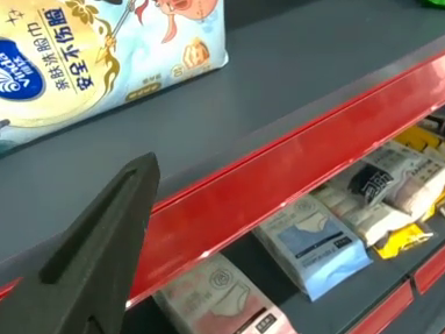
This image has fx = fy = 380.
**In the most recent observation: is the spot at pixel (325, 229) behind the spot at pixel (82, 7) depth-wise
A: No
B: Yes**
B: Yes

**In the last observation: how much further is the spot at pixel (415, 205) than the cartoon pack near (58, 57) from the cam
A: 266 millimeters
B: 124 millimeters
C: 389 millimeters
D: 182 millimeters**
C: 389 millimeters

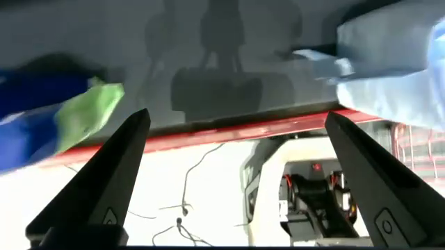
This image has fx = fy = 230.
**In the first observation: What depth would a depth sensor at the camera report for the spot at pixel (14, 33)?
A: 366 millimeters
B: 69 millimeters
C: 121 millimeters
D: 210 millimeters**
D: 210 millimeters

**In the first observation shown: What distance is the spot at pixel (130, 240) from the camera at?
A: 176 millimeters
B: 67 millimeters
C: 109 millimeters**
C: 109 millimeters

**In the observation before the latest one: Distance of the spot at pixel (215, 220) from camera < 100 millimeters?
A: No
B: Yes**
A: No

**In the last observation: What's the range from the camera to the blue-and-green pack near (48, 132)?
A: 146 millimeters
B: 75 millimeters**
A: 146 millimeters

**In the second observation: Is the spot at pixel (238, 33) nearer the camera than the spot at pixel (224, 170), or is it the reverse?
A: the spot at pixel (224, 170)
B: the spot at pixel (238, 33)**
B: the spot at pixel (238, 33)

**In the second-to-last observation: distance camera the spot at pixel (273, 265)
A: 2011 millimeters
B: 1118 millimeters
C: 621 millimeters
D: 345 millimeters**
C: 621 millimeters

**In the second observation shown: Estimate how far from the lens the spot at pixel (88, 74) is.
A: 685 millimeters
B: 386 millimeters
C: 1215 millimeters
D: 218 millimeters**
D: 218 millimeters

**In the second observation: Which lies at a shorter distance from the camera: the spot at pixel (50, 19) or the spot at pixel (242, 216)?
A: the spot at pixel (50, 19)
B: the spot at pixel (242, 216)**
A: the spot at pixel (50, 19)

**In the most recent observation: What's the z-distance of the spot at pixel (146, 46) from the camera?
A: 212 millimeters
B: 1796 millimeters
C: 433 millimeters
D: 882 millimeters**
A: 212 millimeters

